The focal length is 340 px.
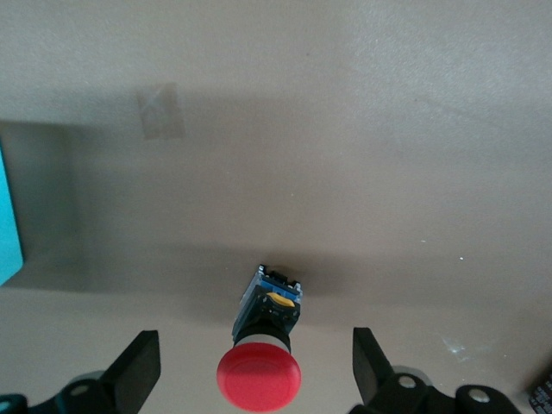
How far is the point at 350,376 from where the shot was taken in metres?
0.24

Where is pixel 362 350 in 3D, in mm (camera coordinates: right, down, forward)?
(33, 55, 130)

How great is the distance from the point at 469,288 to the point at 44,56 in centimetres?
28.6

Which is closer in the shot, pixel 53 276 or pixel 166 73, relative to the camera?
pixel 166 73

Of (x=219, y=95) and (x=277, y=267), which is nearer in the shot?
(x=219, y=95)

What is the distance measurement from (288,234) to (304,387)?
0.12 m

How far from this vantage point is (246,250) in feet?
0.69

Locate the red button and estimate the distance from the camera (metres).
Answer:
(260, 375), 0.147 metres

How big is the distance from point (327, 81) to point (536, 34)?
10.7 cm

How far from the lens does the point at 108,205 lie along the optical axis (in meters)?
0.20

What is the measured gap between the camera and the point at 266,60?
17.5 cm

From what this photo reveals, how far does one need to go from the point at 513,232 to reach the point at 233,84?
7.41 inches

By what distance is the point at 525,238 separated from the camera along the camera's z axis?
204mm

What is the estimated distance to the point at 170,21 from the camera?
171 mm

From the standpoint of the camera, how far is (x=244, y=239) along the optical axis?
0.686 feet

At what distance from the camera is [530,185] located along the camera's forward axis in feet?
0.63

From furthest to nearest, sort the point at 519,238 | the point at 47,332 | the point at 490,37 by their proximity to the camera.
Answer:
the point at 47,332 → the point at 519,238 → the point at 490,37

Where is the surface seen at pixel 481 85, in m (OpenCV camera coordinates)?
(0.108, -0.067, 0.176)
